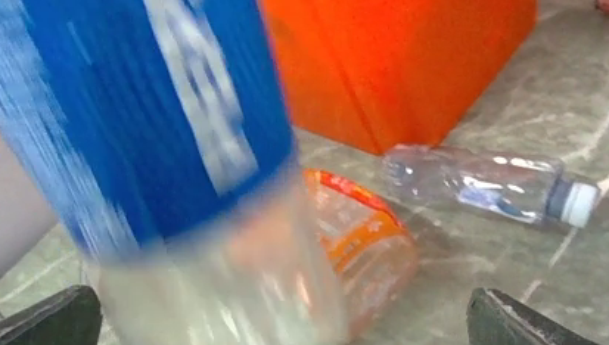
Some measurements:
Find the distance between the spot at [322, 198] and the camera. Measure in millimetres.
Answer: 539 mm
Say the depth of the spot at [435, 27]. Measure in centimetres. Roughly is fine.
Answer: 53 cm
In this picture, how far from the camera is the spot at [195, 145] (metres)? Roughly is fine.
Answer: 0.12 m
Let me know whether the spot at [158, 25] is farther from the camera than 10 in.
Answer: no
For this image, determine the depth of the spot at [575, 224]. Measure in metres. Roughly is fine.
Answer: 0.47 m
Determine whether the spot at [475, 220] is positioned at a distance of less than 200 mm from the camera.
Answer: no
